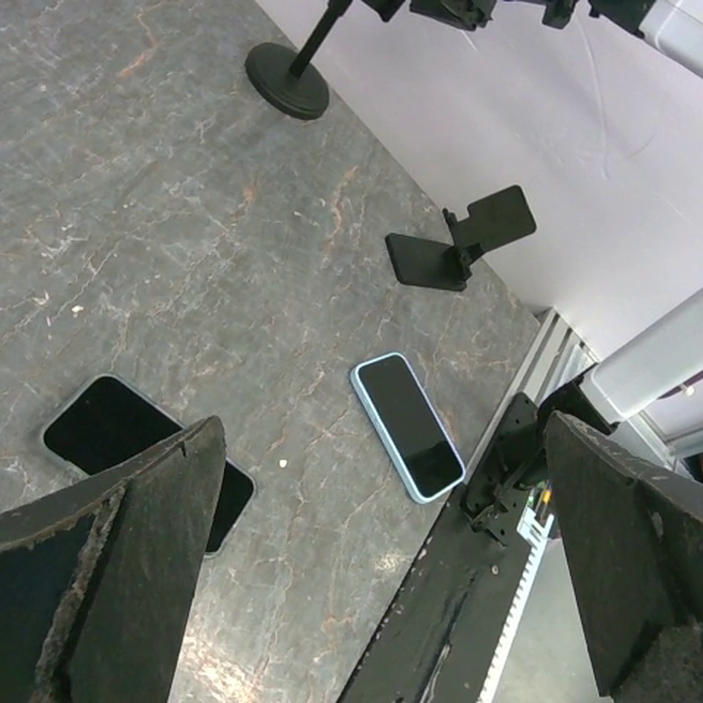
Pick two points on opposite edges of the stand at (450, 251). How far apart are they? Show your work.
True span ≈ 17.2 cm
Opposite edges: (396, 275), (532, 216)
Apparent span = √((532 − 396)² + (275 − 216)²) = 148 px
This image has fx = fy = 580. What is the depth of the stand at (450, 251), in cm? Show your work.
Depth = focal length × true span ÷ apparent span = 580 × 17.2 ÷ 148 = 67.4 cm
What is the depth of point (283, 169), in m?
0.653
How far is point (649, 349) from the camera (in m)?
0.495
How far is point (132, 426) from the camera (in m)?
0.416
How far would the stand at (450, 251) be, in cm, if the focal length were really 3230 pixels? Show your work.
Depth = focal length × true span ÷ apparent span = 3230 × 17.2 ÷ 148 = 375.4 cm
